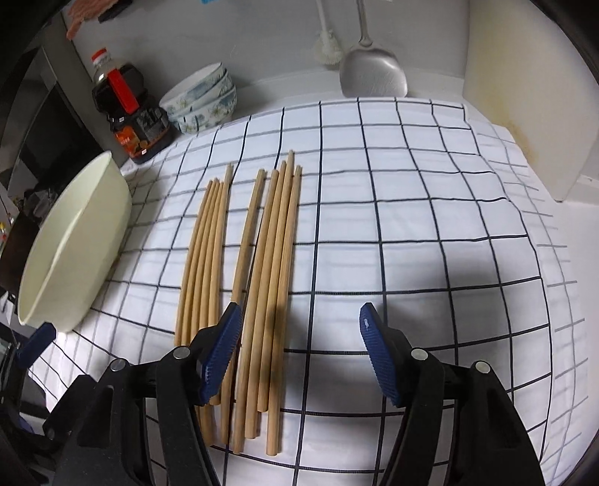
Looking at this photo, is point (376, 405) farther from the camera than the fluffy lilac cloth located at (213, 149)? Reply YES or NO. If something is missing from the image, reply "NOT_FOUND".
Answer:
NOT_FOUND
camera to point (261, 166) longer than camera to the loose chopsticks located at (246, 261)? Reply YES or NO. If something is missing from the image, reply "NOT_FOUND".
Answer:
YES
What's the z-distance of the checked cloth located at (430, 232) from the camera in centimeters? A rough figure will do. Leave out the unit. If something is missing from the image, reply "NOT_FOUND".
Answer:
15
